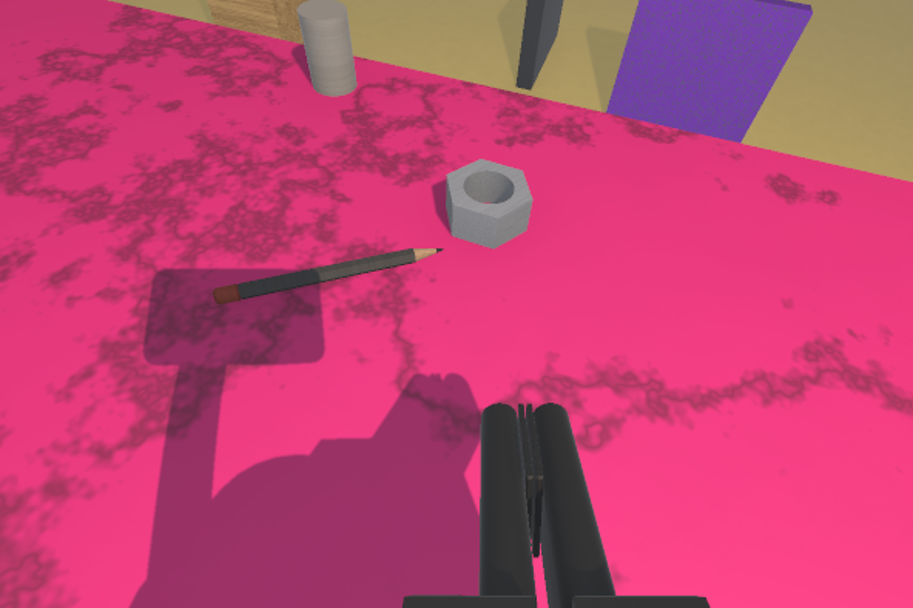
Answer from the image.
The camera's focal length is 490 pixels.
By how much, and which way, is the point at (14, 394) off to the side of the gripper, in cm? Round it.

Left by 18 centimeters

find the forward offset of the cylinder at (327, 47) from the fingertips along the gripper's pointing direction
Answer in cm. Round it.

22 centimeters

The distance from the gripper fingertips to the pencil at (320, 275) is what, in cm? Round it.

13 centimeters

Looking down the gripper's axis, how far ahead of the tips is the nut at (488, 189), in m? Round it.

0.15 meters

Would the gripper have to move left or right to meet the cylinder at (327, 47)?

Left

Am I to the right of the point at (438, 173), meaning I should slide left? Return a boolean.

True

